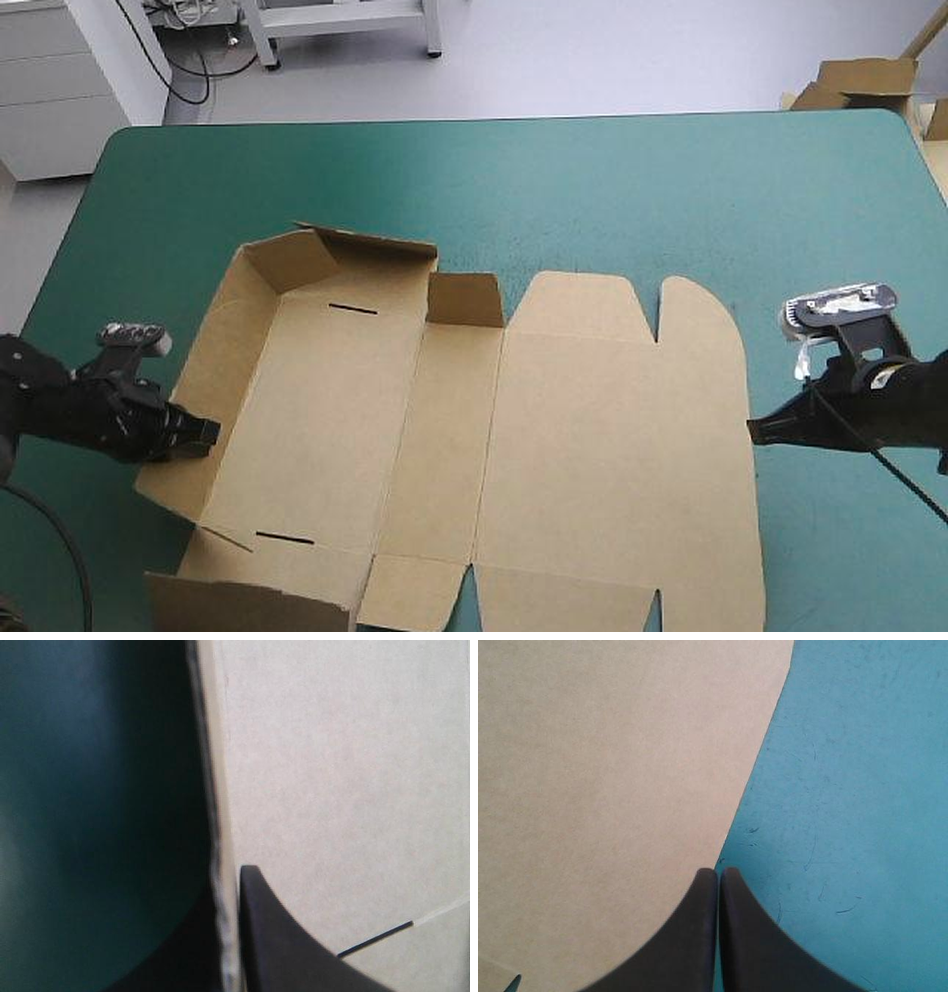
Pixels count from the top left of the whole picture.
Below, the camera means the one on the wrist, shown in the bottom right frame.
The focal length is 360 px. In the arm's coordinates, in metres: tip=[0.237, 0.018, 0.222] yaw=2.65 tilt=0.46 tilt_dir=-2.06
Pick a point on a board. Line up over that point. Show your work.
Board: at (610, 772)
Going straight down, the gripper lands at: (713, 862)
Error right in the image ≈ -0.076 m
Error up in the image ≈ 0.063 m
Image right, in the arm's axes = (cos(yaw), sin(yaw)) = (cos(2.65), sin(2.65)) = (-0.882, 0.472)
Image up, in the arm's axes = (-sin(yaw), cos(yaw)) = (-0.472, -0.882)
Move = error right × image right + error up × image up = -0.076 × (-0.882, 0.472) + 0.063 × (-0.472, -0.882) = (0.037, -0.091) m
Goal = tip + move = (0.237, 0.018) + (0.037, -0.091) = (0.274, -0.073) m
Length of the move = √(0.037² + (-0.091)²) = 0.098 m
Already lined up (within 0.02 m)? 0.098 ≥ 0.02, so no
